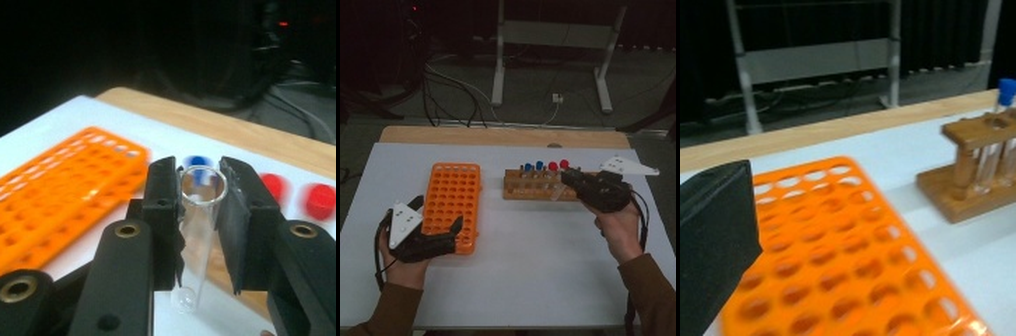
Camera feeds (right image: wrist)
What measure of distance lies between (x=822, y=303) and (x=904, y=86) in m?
2.242

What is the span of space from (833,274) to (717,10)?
81.89 inches

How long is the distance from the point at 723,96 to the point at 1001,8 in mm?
1607

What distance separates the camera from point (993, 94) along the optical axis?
2.045 ft

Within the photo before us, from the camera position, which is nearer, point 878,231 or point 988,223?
point 878,231

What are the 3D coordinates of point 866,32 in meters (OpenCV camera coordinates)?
(0.120, -0.824, 2.155)

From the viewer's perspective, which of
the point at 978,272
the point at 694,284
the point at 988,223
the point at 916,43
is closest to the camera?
the point at 694,284

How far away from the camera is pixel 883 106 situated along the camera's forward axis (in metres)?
2.080

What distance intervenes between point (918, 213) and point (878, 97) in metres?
1.901

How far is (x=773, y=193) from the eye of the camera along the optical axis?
0.290m

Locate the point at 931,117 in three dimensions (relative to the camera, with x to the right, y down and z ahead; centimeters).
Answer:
(13.2, -7.9, 55.2)

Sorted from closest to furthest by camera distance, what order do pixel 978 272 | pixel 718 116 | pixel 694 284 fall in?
pixel 694 284, pixel 978 272, pixel 718 116

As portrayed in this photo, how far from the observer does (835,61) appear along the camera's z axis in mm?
1825

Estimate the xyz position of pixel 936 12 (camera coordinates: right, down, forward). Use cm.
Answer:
(59.0, -104.2, 231.5)

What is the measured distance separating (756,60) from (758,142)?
1306 millimetres

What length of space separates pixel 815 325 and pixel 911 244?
7.8cm

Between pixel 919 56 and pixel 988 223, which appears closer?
pixel 988 223

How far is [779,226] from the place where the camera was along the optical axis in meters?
0.260

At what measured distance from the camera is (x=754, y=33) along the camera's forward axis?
1911 mm

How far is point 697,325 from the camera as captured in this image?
7.2 cm

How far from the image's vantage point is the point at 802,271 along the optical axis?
0.223m

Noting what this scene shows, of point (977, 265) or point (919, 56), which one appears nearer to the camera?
point (977, 265)

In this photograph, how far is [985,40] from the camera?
8.633 feet
